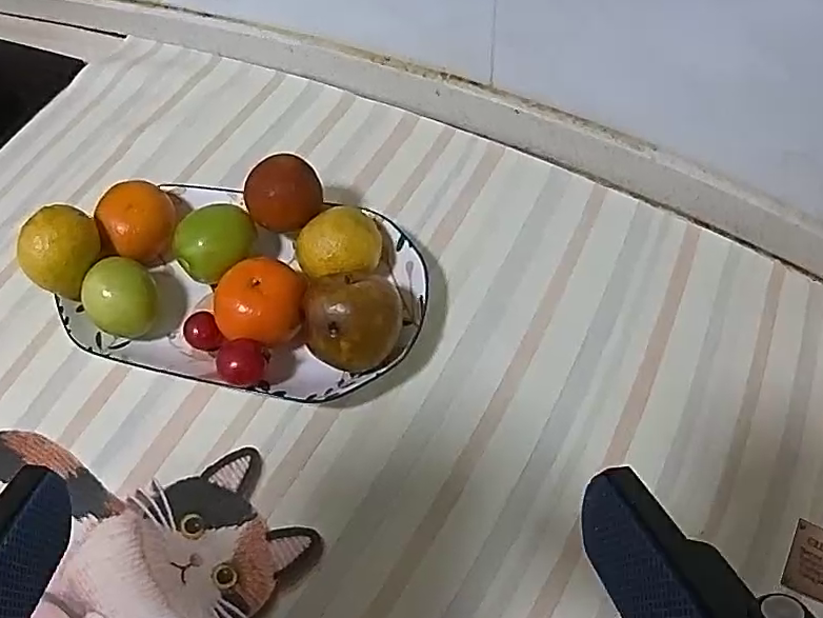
To look directly at the yellowish orange at (x=58, y=245), should a person facing the camera head-on turn left or right? Answer in JSON.
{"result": "right"}
To narrow the gap between the brown pear and the yellowish orange at (x=58, y=245) by nudging only the yellowish orange at (x=58, y=245), which side of the yellowish orange at (x=58, y=245) do you touch, right or left, in the camera's view? Answer in JSON.
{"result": "left"}
